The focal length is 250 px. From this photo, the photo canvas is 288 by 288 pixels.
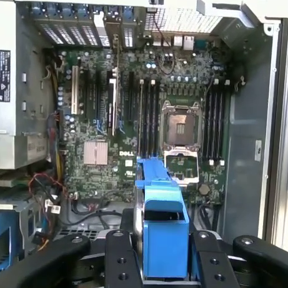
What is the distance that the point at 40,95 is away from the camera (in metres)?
0.390

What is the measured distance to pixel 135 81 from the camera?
0.456 metres

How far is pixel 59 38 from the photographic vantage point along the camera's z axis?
411mm

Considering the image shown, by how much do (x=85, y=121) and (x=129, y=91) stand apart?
97mm

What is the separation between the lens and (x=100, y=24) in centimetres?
35.7

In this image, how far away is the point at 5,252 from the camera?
41.5 centimetres

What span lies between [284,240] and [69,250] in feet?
1.834

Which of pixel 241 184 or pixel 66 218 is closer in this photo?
pixel 241 184

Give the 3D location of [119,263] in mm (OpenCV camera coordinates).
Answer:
(-9, 45, 91)

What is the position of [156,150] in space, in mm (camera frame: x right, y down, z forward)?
(23, 12, 466)

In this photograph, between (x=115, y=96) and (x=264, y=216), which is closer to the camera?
(x=264, y=216)

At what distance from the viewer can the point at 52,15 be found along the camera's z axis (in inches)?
13.11

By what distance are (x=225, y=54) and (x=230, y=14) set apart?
148 mm

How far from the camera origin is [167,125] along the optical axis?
0.466m

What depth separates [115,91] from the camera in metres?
0.388

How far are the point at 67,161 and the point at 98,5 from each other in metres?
0.273
